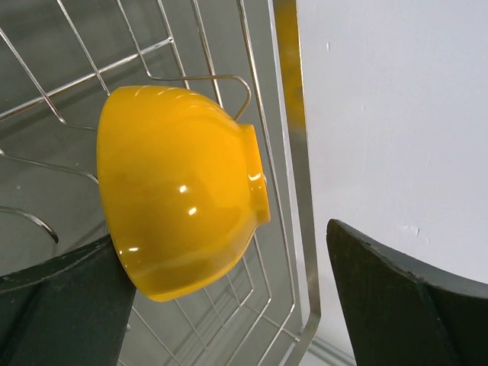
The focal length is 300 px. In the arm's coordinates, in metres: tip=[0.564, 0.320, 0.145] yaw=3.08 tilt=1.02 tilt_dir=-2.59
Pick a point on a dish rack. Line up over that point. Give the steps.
Dish rack: at (69, 51)
Going straight down, the gripper lands at: (236, 226)
Offset right in the picture ~ -0.016 m
Offset up in the picture ~ 0.081 m
Picture right, in the arm's axes = (cos(yaw), sin(yaw)) = (cos(3.08), sin(3.08)) = (-0.998, 0.062)
Picture up, in the arm's axes = (-sin(yaw), cos(yaw)) = (-0.062, -0.998)
Move = offset right * picture right + offset up * picture up = -0.016 * (-0.998, 0.062) + 0.081 * (-0.062, -0.998) = (0.011, -0.082) m
Target = tip + move = (0.564, 0.320) + (0.011, -0.082) = (0.575, 0.238) m
Distance to move = sqrt(0.011**2 + (-0.082)**2) = 0.083 m
Lined up before moving (within 0.02 m)? 0.083 >= 0.02, so no
